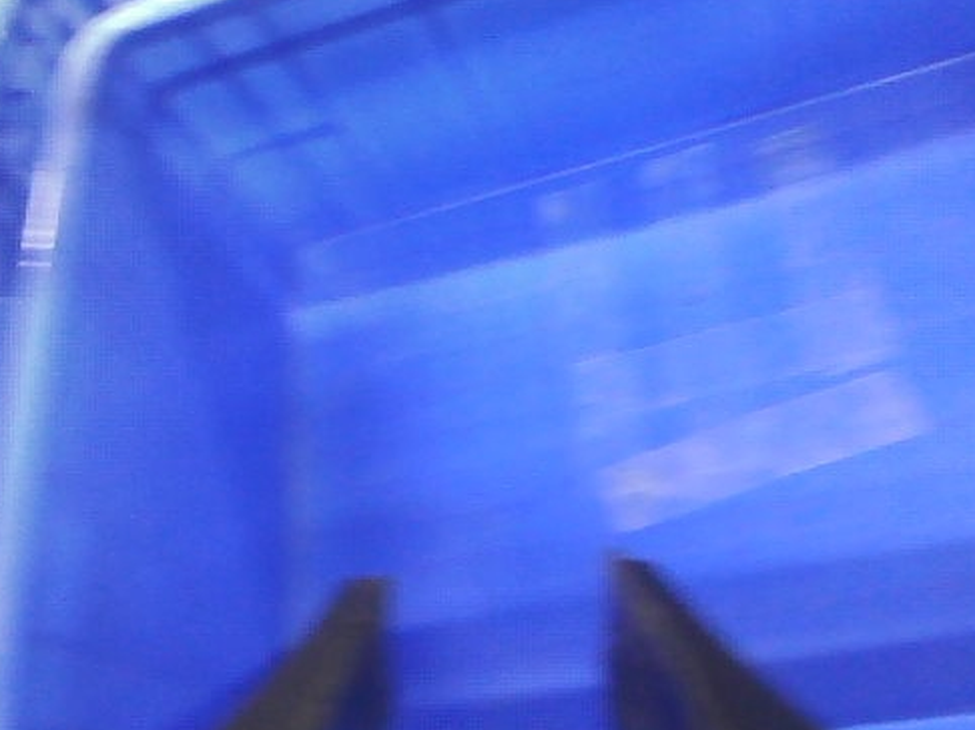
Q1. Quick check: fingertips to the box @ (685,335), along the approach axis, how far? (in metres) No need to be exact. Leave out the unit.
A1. 0.33

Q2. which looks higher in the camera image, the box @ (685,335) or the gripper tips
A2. the box @ (685,335)

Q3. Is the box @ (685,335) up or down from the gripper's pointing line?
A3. down

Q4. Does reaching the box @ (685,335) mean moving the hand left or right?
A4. right

